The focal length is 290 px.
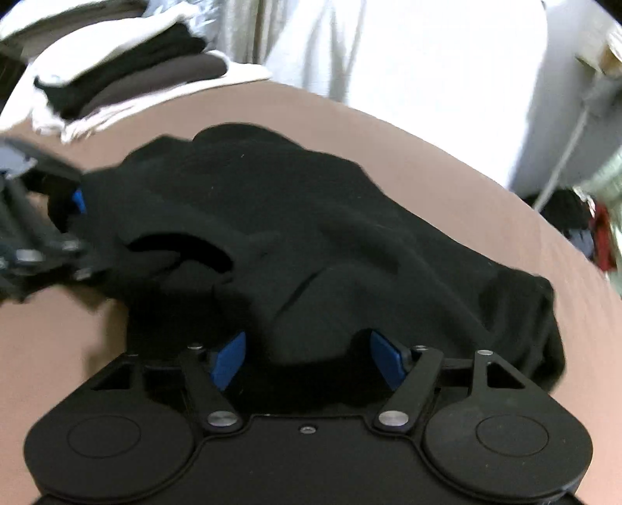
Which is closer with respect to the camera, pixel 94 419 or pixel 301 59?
pixel 94 419

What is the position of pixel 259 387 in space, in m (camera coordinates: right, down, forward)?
(-0.022, 0.056, 0.131)

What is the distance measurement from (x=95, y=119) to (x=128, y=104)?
0.239ft

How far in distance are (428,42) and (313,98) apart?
1.216 ft

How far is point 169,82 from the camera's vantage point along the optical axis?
0.44 metres

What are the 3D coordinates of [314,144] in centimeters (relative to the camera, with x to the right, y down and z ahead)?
(1.2, -17.5, 36.7)

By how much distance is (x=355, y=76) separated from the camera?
63.3 centimetres

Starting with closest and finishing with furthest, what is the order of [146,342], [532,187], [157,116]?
[146,342], [157,116], [532,187]

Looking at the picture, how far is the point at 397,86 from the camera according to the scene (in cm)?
60.5

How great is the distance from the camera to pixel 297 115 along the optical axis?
1.452 ft

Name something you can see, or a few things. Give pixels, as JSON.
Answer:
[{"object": "thin pole", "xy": [564, 155]}]

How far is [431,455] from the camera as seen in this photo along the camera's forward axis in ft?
0.14

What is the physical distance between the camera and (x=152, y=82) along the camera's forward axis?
408 millimetres

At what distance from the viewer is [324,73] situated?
29.62 inches

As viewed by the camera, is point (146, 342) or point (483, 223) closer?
point (146, 342)

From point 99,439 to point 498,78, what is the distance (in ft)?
2.76

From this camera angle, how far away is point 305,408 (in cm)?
13.1

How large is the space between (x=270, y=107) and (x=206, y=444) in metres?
0.53
